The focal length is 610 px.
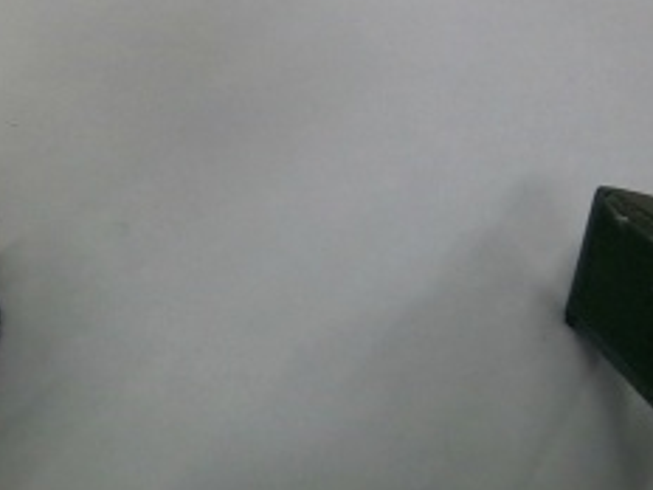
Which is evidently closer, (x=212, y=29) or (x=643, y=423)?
(x=643, y=423)

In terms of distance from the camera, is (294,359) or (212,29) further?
(212,29)

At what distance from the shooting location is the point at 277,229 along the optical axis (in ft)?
0.34

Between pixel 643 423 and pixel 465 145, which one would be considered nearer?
pixel 643 423

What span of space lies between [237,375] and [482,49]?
8.1 cm

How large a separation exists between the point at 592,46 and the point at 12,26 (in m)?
0.12

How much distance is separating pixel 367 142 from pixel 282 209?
21 mm

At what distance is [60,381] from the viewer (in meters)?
0.09

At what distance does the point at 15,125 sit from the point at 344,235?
0.205 ft

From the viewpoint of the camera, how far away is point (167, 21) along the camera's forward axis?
4.60 inches

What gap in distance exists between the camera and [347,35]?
12.2cm

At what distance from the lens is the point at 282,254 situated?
0.10m

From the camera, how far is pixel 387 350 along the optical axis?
0.327ft

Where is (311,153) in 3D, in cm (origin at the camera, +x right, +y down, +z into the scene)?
(-0.3, -1.7, 11.1)

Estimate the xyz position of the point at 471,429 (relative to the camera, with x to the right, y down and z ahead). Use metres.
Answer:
(0.022, 0.028, 0.098)

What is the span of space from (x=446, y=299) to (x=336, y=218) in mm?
23

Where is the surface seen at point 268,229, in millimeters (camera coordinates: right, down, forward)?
(-10, -3, 104)

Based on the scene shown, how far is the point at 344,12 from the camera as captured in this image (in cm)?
12.4

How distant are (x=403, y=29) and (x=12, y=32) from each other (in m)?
0.08

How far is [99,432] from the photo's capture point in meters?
0.09

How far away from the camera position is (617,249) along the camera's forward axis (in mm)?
83
